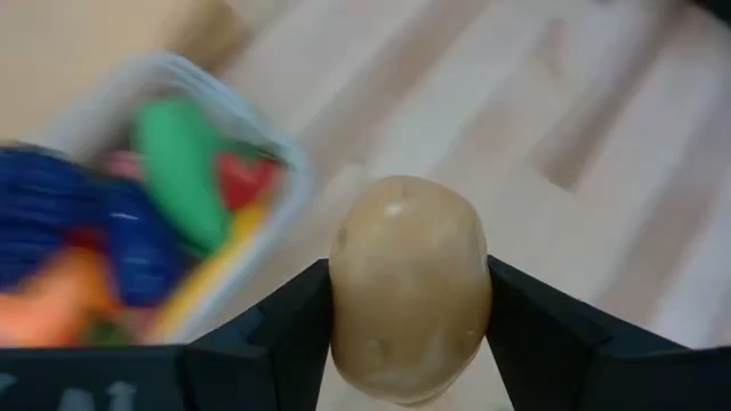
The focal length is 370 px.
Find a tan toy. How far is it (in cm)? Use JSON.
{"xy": [409, 275], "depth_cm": 8.5}
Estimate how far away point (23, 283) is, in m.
0.160
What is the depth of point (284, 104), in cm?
25.1
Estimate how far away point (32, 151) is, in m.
0.152
